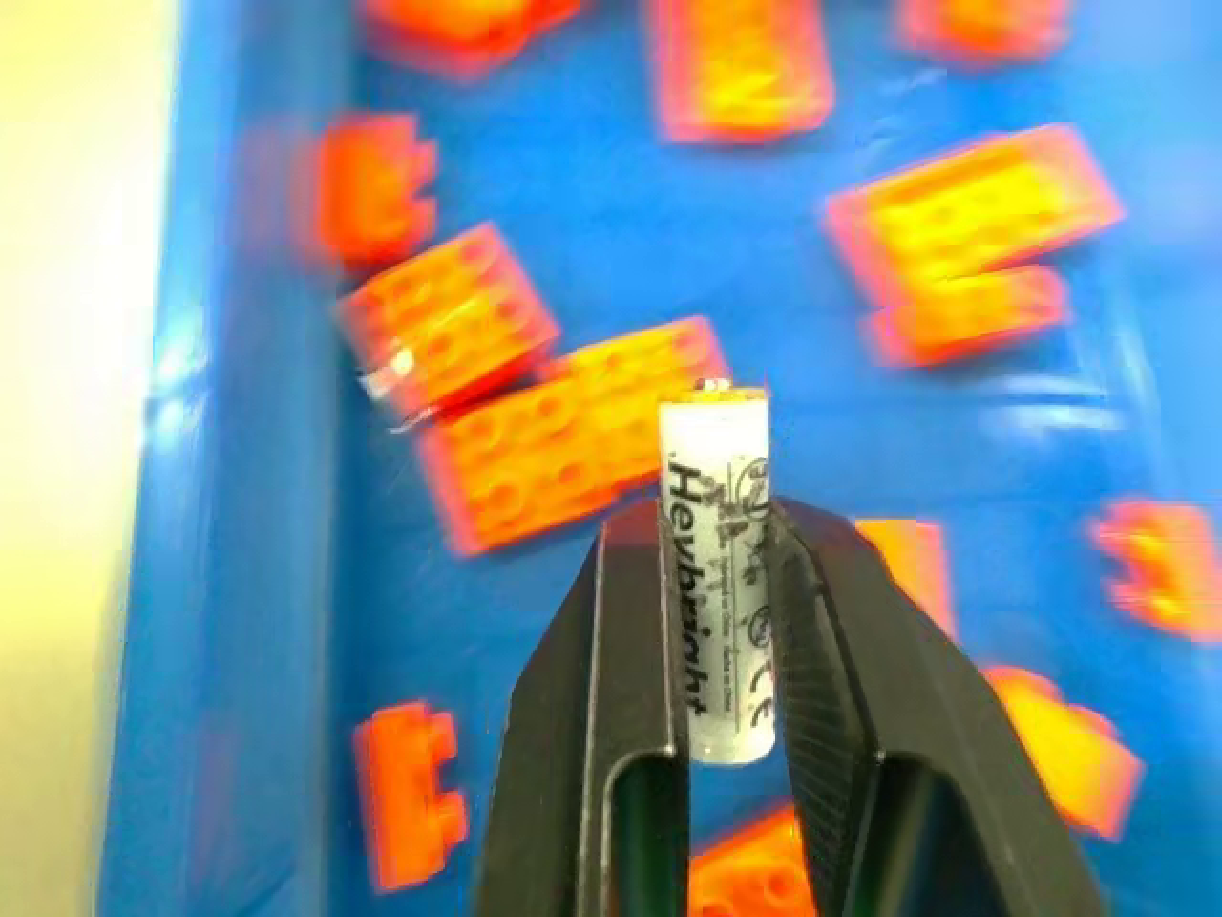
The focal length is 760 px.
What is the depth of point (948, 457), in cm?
16.1
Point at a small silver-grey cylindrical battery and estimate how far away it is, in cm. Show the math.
Pixel: (716, 575)
Edge pixels: (713, 387), (722, 765)
Size in the image = sqrt((722 - 713)^2 + (765 - 387)^2) = 378 px
Actual size ≈ 4.8 cm
Depth = focal length * actual size / size in the image = 760 * 4.8 / 378 = 9.7 cm
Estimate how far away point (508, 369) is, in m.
0.148
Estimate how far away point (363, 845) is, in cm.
12.8
